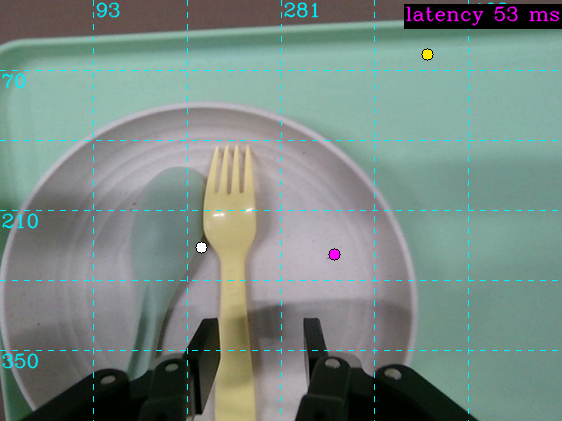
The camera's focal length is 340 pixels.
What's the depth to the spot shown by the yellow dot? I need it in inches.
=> 6.8 in
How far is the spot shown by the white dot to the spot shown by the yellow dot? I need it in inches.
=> 6.0 in
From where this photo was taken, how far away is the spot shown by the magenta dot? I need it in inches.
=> 6.8 in
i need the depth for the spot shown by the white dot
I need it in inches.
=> 6.8 in
